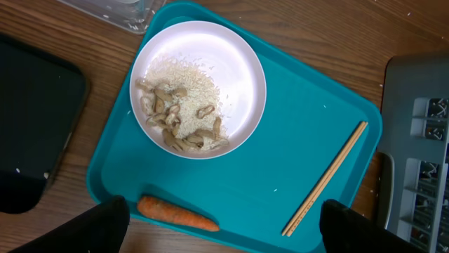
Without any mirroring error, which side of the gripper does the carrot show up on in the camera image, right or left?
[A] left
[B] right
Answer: A
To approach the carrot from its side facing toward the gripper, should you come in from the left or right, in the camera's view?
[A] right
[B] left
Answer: A
